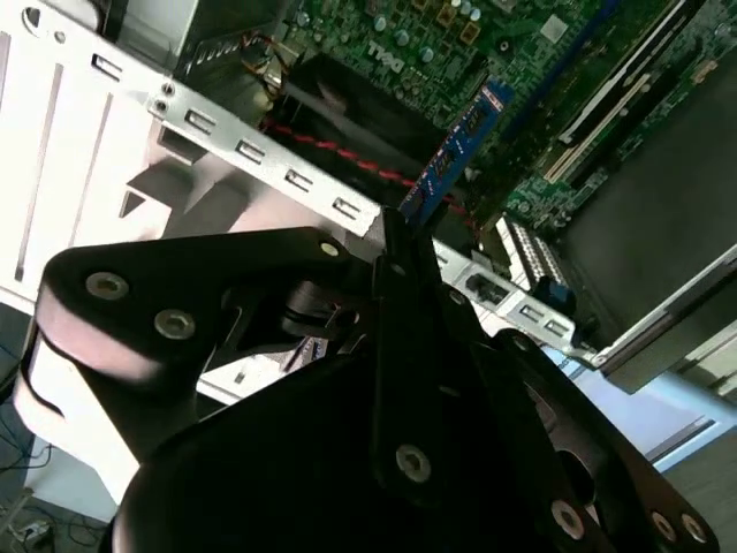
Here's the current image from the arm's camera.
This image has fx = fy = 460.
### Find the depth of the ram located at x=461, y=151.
5.9 inches

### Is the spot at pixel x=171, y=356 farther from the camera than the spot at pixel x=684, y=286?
no

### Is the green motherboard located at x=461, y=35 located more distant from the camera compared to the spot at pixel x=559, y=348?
yes

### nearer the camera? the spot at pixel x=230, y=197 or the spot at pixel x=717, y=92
the spot at pixel x=717, y=92

